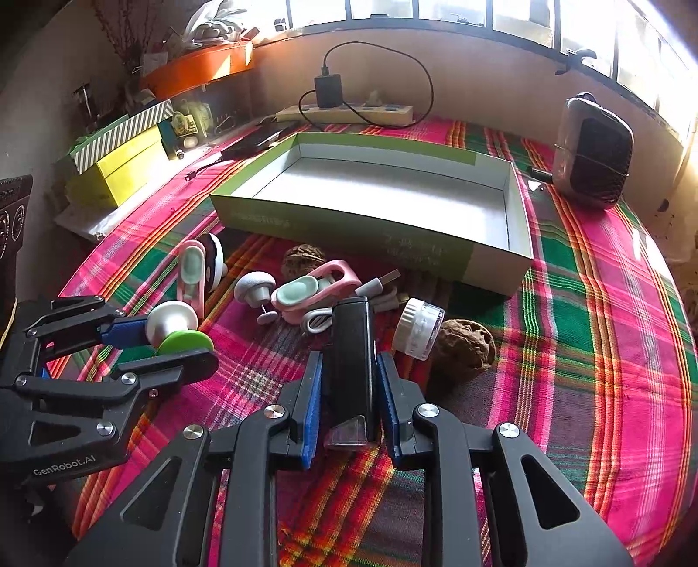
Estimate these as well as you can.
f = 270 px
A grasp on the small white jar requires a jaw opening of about 19 mm.
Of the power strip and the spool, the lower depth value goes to the spool.
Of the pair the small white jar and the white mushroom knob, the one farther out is the white mushroom knob.
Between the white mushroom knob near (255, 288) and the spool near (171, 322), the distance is 53 mm.
